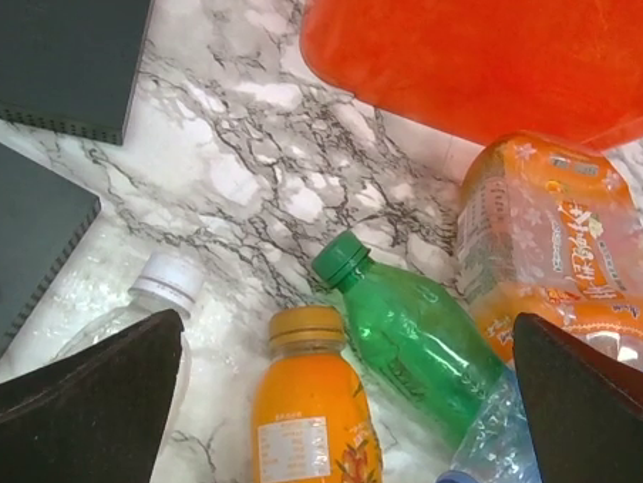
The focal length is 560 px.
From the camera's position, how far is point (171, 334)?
0.147m

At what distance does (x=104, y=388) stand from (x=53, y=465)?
19mm

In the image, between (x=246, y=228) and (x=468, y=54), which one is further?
(x=246, y=228)

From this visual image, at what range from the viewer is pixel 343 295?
307 millimetres

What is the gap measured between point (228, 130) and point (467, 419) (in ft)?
0.704

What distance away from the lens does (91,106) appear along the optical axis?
11.62 inches

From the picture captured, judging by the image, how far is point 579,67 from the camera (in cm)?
28.8

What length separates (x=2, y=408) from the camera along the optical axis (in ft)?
0.289

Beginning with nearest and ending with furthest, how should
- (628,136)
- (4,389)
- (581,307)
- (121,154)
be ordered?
(4,389), (581,307), (121,154), (628,136)

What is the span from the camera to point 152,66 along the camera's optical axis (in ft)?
1.098

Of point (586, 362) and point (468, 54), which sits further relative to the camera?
point (468, 54)

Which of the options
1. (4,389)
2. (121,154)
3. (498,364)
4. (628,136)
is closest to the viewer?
(4,389)

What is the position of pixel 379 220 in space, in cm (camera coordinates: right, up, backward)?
(3.8, 1.4, -35.8)

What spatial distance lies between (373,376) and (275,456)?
0.095 m

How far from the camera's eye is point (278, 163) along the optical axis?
0.345 meters

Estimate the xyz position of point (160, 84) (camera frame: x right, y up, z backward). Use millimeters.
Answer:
(-93, 90, -333)

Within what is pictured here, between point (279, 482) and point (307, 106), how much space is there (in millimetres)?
223

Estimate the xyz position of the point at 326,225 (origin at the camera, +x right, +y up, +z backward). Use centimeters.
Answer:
(0.4, 1.0, -34.6)

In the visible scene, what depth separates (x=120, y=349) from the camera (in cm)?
11.8

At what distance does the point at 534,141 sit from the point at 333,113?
128 millimetres

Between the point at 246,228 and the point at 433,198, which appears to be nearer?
the point at 246,228

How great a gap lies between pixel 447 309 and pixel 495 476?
87 millimetres

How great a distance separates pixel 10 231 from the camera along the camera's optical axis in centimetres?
26.9
